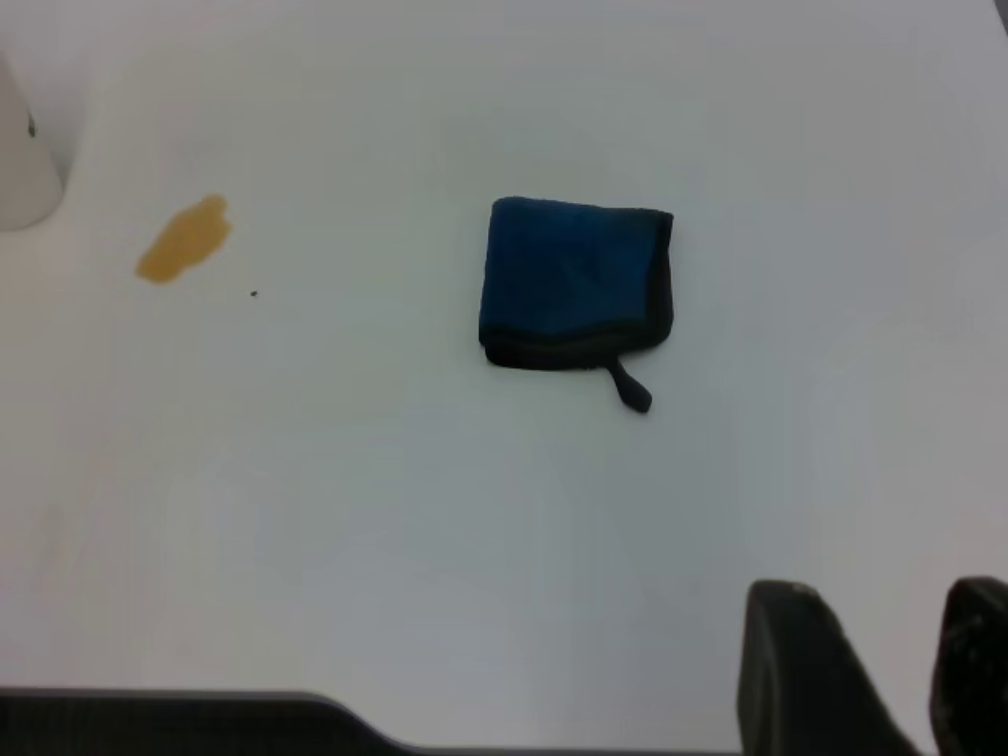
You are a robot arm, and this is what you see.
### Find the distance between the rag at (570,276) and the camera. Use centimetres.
approximately 58.4 cm

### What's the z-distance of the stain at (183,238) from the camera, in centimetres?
approximately 63.0 cm

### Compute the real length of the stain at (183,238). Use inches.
approximately 2.9 in

